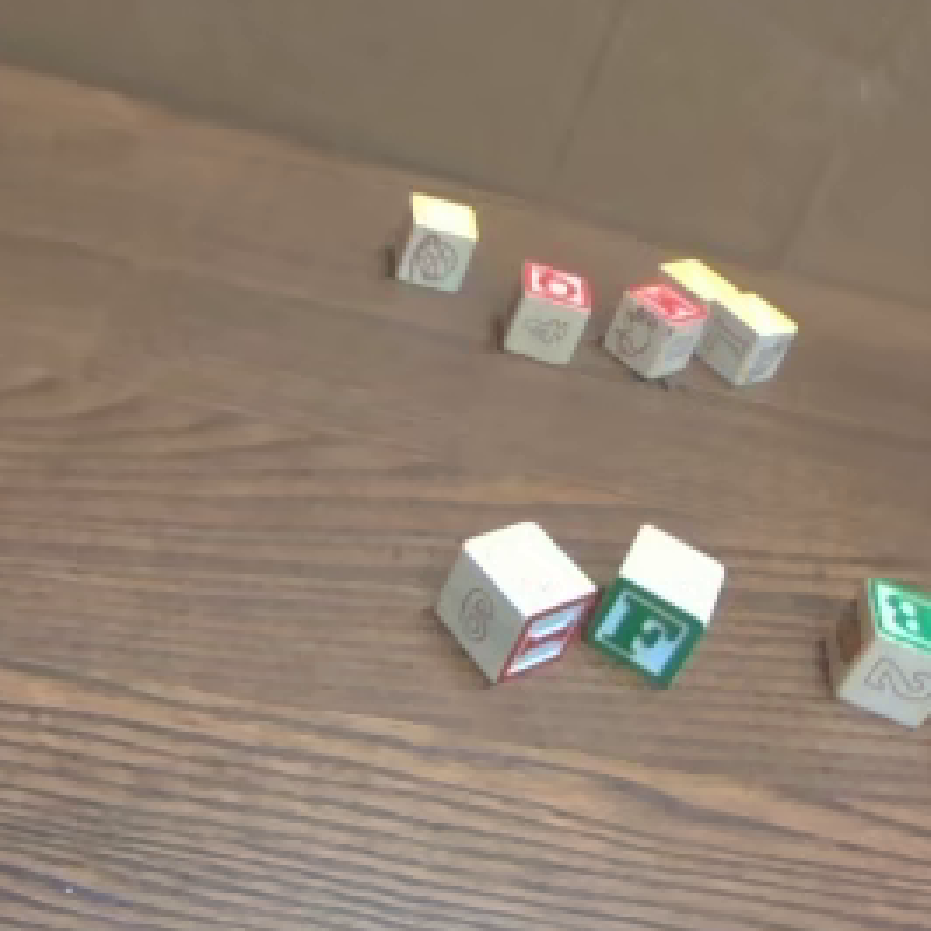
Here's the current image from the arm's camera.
Measured from the camera, the small wooden block at (x=659, y=610) is 337 mm away.
Edge to edge, the small wooden block at (x=659, y=610) spans 30 mm.
